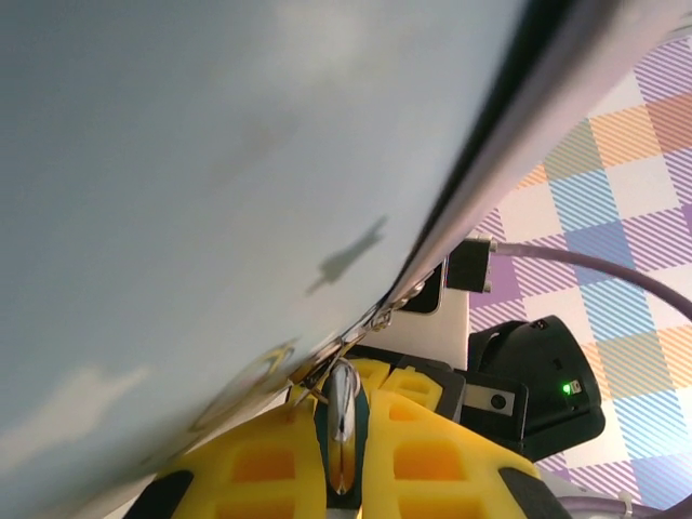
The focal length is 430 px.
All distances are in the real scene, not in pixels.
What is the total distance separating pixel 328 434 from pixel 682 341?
2.514ft

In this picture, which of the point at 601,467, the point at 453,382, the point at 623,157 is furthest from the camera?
the point at 623,157

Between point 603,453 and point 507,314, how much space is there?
245 millimetres

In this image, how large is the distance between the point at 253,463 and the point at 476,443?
1.44 inches

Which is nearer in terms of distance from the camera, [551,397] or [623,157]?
[551,397]

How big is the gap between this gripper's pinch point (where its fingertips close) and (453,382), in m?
0.078

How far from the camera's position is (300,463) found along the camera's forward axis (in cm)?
6.6

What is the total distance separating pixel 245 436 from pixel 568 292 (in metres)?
0.710

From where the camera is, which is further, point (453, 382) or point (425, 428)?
point (453, 382)

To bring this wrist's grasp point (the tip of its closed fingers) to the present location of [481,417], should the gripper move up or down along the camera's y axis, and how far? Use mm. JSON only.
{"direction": "down", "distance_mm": 33}

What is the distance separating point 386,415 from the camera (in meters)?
0.080

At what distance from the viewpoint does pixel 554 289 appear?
676 mm

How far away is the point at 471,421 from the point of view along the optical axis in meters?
0.185

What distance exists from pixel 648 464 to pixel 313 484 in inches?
30.33

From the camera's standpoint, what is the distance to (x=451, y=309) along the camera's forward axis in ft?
0.629

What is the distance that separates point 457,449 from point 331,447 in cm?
2.1

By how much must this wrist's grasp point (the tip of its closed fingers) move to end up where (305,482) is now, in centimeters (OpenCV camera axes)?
(-0.6, -0.4, -3.3)

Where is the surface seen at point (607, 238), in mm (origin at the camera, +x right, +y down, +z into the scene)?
(426, -36, 671)

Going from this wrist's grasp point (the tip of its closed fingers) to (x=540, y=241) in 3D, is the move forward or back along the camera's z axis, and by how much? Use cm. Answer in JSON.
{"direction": "forward", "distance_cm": 59.7}

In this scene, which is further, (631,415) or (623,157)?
(623,157)

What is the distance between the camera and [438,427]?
0.244 feet

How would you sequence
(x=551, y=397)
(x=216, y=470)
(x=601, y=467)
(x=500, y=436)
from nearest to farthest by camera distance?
(x=216, y=470)
(x=500, y=436)
(x=551, y=397)
(x=601, y=467)

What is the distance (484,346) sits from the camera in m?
0.253

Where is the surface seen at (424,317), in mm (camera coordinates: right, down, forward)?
(39, 26, 195)

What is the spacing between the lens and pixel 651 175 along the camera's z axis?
67.0 cm

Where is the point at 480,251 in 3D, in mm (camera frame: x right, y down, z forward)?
(61, -4, 185)

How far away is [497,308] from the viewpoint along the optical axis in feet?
2.259
